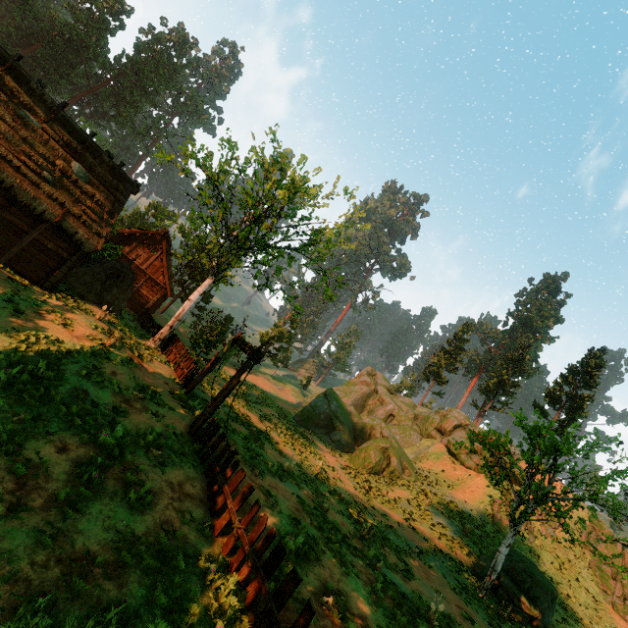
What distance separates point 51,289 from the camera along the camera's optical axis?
16797 mm

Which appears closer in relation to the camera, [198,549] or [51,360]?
[198,549]

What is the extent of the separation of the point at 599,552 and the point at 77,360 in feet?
79.0

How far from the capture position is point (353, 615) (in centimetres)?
816

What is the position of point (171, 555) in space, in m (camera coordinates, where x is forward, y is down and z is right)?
(6.20, 4.78, -2.82)

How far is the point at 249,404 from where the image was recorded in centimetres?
2870

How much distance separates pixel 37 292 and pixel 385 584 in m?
18.7

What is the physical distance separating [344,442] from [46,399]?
1079 inches

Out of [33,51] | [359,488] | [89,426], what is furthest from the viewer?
[33,51]

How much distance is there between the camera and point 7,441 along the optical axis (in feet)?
22.2

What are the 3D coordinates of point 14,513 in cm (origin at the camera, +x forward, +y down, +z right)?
(556, 353, -531)

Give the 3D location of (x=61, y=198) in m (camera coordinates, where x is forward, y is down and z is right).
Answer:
(15.74, -5.78, -12.67)

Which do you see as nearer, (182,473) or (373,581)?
(182,473)

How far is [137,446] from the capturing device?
347 inches

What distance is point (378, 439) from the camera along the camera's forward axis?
99.6ft

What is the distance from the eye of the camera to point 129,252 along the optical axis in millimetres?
30328

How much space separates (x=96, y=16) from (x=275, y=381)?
70.2 metres

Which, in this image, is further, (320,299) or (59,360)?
(320,299)

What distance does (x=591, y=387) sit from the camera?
36844mm

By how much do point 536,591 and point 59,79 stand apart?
85182mm

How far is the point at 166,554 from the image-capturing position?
6.20 m

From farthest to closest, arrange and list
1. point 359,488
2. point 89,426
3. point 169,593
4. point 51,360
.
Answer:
point 359,488, point 51,360, point 89,426, point 169,593

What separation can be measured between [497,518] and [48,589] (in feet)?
106
